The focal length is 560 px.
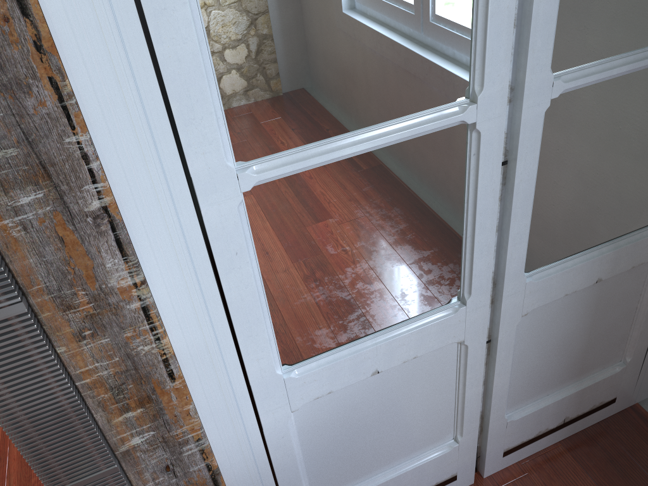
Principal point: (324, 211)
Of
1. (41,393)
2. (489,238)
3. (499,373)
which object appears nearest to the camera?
(41,393)

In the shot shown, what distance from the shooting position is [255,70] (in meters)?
0.74

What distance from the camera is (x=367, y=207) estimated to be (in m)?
0.94

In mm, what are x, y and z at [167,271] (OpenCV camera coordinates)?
(-233, 90, 834)

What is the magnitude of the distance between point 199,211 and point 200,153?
9cm

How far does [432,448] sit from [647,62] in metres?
1.02

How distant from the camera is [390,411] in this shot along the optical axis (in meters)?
1.27

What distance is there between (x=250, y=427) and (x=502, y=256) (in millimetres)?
605

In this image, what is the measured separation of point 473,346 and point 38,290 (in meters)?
0.88

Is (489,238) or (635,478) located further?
(635,478)

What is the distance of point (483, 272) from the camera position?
1.12m

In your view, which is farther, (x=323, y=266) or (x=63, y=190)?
(x=323, y=266)

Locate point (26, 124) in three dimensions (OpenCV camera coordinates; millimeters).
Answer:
(-345, -100, 648)

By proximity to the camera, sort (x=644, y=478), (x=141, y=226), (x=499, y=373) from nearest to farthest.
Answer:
1. (x=141, y=226)
2. (x=499, y=373)
3. (x=644, y=478)

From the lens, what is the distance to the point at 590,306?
54.1 inches

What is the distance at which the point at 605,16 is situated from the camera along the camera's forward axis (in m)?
0.92

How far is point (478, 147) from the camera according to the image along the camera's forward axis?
3.11 ft

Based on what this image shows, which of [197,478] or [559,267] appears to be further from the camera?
[559,267]

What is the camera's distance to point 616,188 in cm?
117

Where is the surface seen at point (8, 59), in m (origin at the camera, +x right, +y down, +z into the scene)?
(-0.34, -0.17, 0.61)

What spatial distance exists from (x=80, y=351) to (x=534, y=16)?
851mm

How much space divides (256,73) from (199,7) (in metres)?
0.11

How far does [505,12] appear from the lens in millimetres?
829
